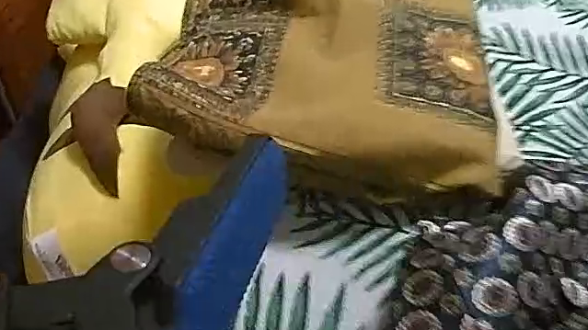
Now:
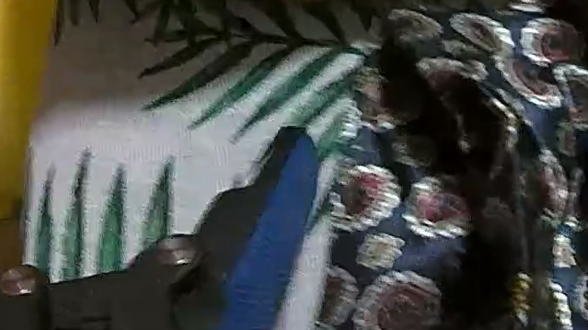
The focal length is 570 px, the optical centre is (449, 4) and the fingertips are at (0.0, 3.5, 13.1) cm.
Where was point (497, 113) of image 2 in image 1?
[461, 288]
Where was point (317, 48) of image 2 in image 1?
[384, 228]
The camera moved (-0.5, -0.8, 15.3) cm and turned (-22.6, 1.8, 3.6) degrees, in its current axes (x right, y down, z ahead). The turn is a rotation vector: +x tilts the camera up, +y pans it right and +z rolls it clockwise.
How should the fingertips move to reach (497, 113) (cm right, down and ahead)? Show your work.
Match in image 1: (461, 288)
Lens distortion: too large to triangulate
Estimated depth ~ 12.2 cm
Right of the camera = (x - centre x) * depth / focal length = (497 - 449) * 12.2 / 570 = 1.0 cm
Down from the camera = (y - centre y) * depth / focal length = (113 - 4) * 12.2 / 570 = 2.3 cm
From the fingertips = (right, down, depth) - fingertips = (1.0, 2.3, 12.2) - (0.0, 3.5, 13.1) = (1.0, -1.2, -0.9) cm
Is that point where the fingertips would close? maybe
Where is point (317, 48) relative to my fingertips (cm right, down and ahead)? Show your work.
Match in image 1: (384, 228)
Lens distortion: large, but it mostly cancels out here
With the camera's turn undone = (384, 228) rotated by (22.6, -1.8, -3.6) degrees = (377, -3)
Parallax in x = 377 - 317 = 60 px
Pixels from centre = 377 - 449 = -72 px
Depth = (focal length * move right - pixels from centre * move ahead) / parallax = (570 * (-0.5) - (-72) * 15.3) / 60 = (-285 - (-1101.6)) / 60 = 816.6 / 60 = 13.6 cm
Right of the camera = (x - centre x) * depth / focal length = (317 - 449) * 13.6 / 570 = -3.1 cm
Down from the camera = (y - centre y) * depth / focal length = (48 - 4) * 13.6 / 570 = 1.0 cm
From the fingertips = (right, down, depth) - fingertips = (-3.1, 1.0, 13.6) - (0.0, 3.5, 13.1) = (-3.1, -2.5, 0.5) cm
Is that point where the fingertips would close? no
